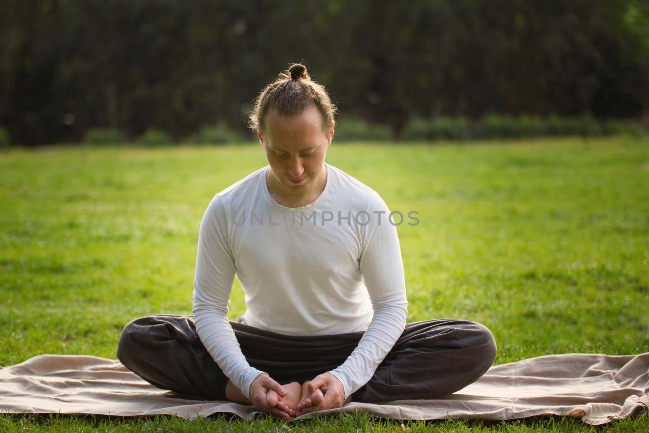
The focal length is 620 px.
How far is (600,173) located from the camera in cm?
1365

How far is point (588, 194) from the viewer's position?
36.7ft

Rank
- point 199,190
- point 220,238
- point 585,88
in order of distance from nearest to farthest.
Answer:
1. point 220,238
2. point 199,190
3. point 585,88

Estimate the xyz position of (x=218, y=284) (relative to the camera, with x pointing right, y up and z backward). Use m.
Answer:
(-0.53, -0.34, -3.12)

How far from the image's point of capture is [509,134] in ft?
84.4

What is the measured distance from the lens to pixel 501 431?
300 centimetres

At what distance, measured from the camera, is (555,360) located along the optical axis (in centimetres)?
381

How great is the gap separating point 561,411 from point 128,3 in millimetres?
31166

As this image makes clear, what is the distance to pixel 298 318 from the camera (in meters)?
3.19

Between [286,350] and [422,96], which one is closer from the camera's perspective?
[286,350]

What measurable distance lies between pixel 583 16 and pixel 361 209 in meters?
27.9

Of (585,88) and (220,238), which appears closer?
(220,238)

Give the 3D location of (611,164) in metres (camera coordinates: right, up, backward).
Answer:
(6.99, 1.26, -15.19)

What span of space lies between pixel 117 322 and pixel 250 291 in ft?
7.69

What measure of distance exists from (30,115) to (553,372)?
3317 cm

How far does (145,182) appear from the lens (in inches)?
542

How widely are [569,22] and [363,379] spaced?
90.8ft

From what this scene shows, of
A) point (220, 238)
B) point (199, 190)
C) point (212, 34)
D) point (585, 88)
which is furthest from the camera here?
point (212, 34)

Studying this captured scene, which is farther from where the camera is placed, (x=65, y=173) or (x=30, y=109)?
(x=30, y=109)

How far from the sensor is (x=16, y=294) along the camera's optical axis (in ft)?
19.4

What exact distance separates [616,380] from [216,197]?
2444mm

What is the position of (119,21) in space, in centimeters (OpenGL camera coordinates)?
(-1017, 966, -3092)

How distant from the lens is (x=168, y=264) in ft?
23.5
